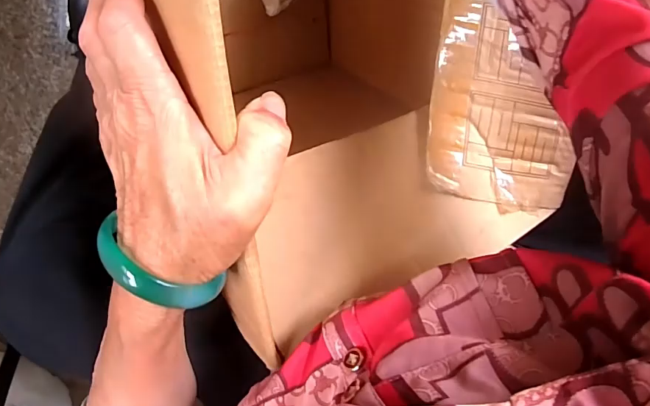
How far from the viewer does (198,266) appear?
0.595 ft

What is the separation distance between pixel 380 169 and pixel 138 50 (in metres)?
0.21

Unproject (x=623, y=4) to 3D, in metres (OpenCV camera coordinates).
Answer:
(0.123, -0.075, 0.142)

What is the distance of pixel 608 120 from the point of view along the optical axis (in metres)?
0.15

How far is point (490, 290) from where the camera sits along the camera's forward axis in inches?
7.66

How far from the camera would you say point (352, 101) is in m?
0.59

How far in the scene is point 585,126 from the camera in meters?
0.17

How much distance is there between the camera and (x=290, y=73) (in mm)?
586

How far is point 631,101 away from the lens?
143 mm

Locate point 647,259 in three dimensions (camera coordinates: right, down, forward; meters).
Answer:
(0.120, 0.026, 0.138)

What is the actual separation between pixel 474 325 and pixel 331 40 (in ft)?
1.61

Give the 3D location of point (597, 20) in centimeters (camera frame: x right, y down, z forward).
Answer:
(11.6, -7.1, 15.4)

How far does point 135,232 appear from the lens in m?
0.18

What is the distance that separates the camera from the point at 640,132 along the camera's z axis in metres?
0.14
